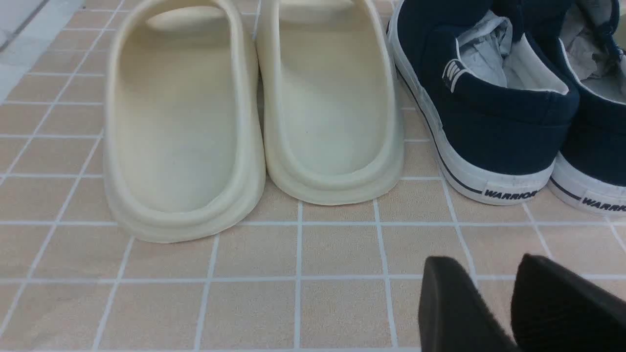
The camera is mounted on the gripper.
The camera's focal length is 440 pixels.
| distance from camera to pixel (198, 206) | 13.2 inches |
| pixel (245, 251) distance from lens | 12.7 inches |
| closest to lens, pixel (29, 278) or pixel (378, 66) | Pixel (29, 278) |
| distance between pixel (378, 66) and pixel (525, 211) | 6.9 inches |
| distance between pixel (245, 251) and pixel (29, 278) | 5.8 inches |
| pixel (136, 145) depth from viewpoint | 14.2 inches |
